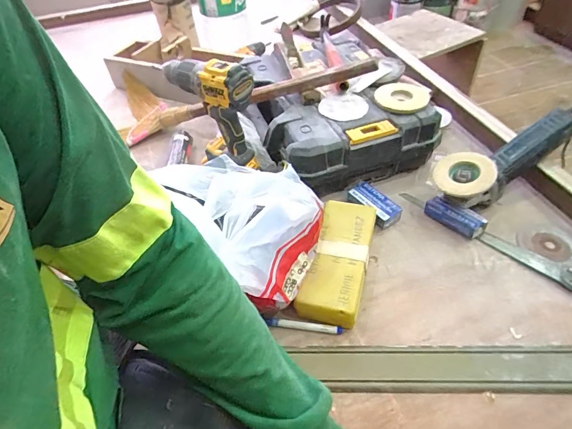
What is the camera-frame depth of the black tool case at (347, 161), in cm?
74.7
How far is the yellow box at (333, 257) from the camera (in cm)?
60.7
